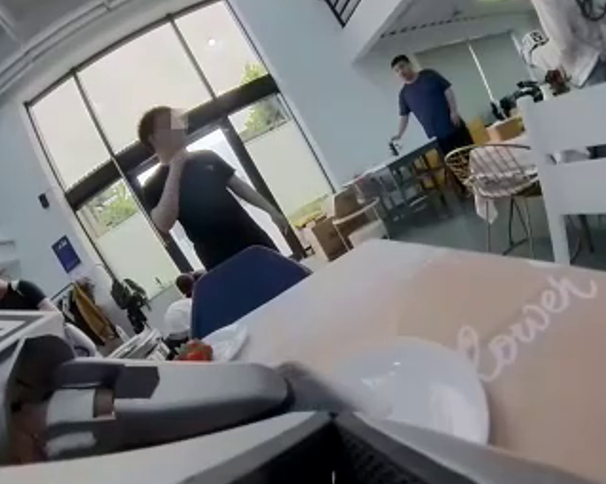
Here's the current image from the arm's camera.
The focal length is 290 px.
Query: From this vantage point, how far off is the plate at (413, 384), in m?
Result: From the viewpoint of this photo, the plate at (413, 384) is 0.15 m away.
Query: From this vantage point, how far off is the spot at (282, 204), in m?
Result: From the viewpoint of this photo, the spot at (282, 204) is 4.17 m away.
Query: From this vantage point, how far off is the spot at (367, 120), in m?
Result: From the viewpoint of this photo, the spot at (367, 120) is 4.05 m away.
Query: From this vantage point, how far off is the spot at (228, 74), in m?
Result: From the viewpoint of this photo, the spot at (228, 74) is 3.93 m away.
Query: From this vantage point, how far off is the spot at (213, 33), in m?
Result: From the viewpoint of this photo, the spot at (213, 33) is 3.83 m away.
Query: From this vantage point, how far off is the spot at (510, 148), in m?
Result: From the viewpoint of this photo, the spot at (510, 148) is 1.09 m away.
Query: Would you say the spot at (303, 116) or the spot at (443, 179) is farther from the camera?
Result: From the camera's viewpoint, the farther of the spot at (303, 116) and the spot at (443, 179) is the spot at (303, 116).
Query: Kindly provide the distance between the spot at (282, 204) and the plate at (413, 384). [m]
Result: The spot at (282, 204) and the plate at (413, 384) sit about 4.09 m from each other.
